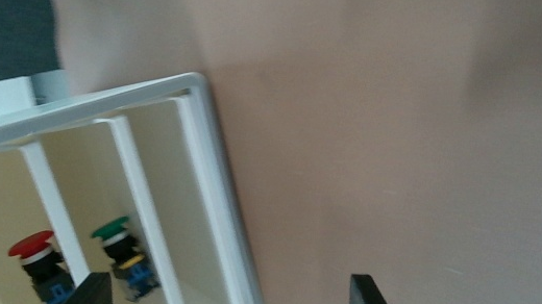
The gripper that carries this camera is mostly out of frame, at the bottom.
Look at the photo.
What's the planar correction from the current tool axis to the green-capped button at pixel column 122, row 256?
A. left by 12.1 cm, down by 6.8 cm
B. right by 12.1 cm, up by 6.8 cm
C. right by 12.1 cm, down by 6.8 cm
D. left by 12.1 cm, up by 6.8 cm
A
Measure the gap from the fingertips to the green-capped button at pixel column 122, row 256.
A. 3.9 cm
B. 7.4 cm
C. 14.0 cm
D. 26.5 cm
D
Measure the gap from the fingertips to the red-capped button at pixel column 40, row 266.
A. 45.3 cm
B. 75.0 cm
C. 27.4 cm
C
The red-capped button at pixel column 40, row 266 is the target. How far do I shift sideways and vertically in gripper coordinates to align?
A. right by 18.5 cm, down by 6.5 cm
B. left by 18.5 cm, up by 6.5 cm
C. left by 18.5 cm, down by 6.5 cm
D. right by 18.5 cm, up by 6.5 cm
C
